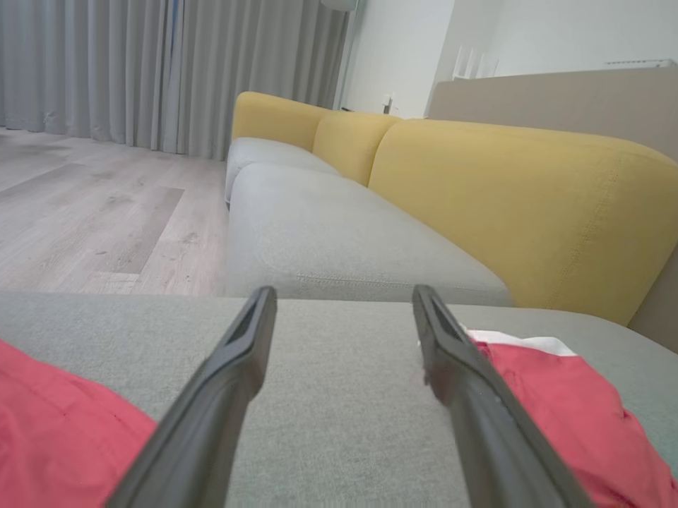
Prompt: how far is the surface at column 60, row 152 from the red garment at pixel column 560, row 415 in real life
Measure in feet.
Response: 10.0 feet.

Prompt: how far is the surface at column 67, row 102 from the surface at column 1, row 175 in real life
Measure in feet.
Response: 5.2 feet.

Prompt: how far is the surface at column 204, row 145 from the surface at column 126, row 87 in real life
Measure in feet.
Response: 2.4 feet.

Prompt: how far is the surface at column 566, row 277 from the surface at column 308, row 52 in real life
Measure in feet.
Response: 10.7 feet.

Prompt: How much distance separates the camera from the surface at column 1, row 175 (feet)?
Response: 5.4 feet.

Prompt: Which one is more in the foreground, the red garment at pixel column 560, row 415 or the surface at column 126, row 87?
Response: The red garment at pixel column 560, row 415.

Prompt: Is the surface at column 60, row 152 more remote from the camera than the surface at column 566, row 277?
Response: Yes.

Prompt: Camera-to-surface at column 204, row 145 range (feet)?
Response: 10.7 feet.

